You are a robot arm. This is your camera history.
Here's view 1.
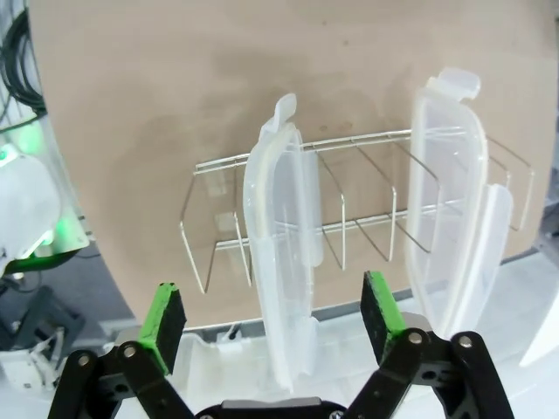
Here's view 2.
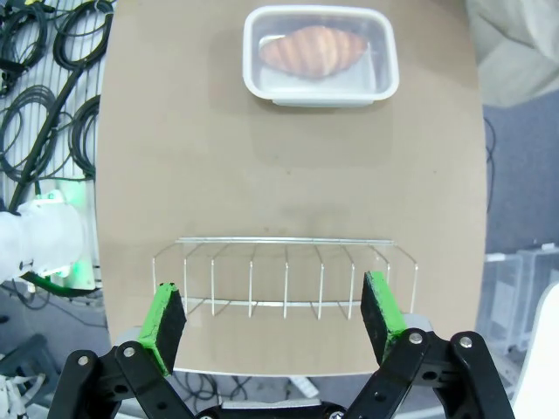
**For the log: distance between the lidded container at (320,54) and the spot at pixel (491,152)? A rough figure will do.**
Measured point to point, the lidded container at (320,54) and the spot at pixel (491,152) are 129 cm apart.

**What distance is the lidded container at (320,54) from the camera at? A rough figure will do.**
The distance from the camera to the lidded container at (320,54) comes out to 37 cm.

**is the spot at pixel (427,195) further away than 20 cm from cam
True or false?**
True.

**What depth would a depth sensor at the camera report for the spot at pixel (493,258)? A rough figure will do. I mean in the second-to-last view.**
The distance from the camera to the spot at pixel (493,258) comes out to 16 cm.

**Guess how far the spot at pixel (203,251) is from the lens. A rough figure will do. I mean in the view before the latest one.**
The distance from the camera to the spot at pixel (203,251) comes out to 33 cm.

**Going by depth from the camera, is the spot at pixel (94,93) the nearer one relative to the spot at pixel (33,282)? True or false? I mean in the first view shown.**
True.

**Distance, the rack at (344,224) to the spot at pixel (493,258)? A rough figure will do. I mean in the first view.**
Straight-line distance, the rack at (344,224) to the spot at pixel (493,258): 18 cm.

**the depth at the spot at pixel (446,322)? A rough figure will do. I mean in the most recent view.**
The picture puts the spot at pixel (446,322) at a depth of 43 cm.

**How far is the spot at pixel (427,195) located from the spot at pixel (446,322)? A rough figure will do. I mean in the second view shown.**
The 3D distance between the spot at pixel (427,195) and the spot at pixel (446,322) comes to 20 cm.

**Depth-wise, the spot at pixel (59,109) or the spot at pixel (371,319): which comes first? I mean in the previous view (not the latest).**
Of the spot at pixel (59,109) and the spot at pixel (371,319), the camera is closer to the spot at pixel (371,319).

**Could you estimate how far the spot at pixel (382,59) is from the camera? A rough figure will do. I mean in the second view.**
The depth of the spot at pixel (382,59) is 38 cm.

